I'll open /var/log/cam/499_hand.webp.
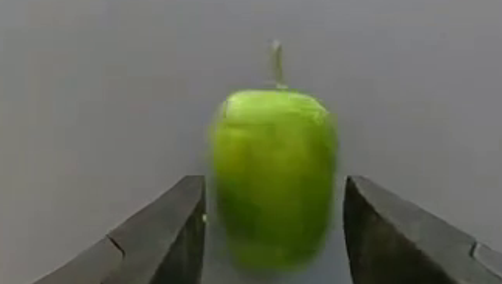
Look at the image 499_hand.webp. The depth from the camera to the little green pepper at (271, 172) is 11.2 centimeters.
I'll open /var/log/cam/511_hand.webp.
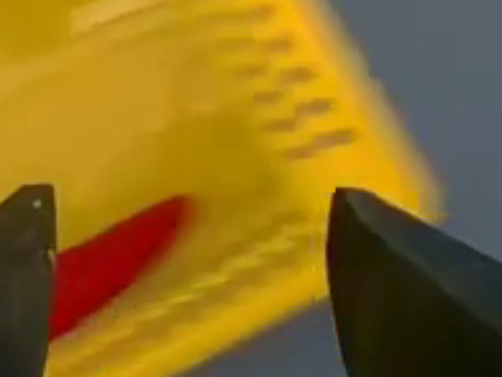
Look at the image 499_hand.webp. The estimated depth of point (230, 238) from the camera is 11.7 centimeters.
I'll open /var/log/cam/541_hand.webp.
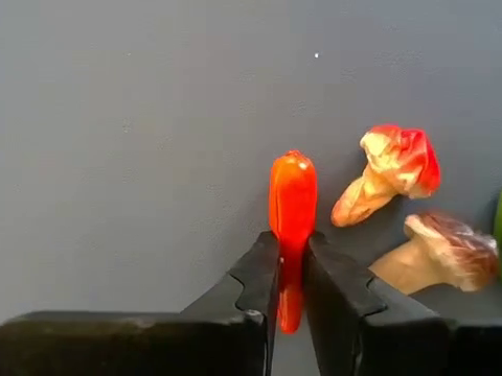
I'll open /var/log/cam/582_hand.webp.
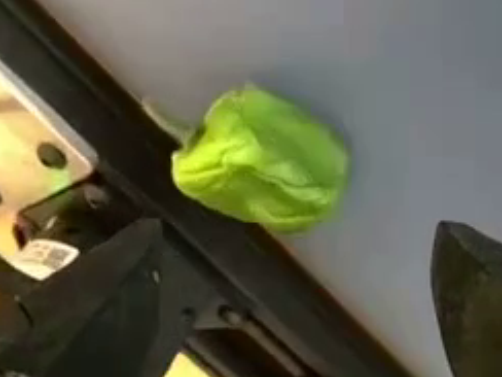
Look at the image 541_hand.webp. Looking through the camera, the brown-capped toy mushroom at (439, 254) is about 8.7 centimeters away.
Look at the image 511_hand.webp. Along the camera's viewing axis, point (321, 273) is 9.8 centimeters out.
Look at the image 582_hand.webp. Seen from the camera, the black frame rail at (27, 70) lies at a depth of 16.6 centimeters.
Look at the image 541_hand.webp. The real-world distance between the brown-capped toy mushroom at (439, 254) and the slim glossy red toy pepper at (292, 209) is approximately 4.1 centimeters.
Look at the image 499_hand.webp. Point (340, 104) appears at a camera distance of 13.7 centimeters.
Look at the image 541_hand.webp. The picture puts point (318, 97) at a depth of 11.2 centimeters.
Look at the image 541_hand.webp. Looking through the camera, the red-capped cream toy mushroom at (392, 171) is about 9.0 centimeters away.
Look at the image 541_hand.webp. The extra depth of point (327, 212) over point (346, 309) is 4.7 centimeters.
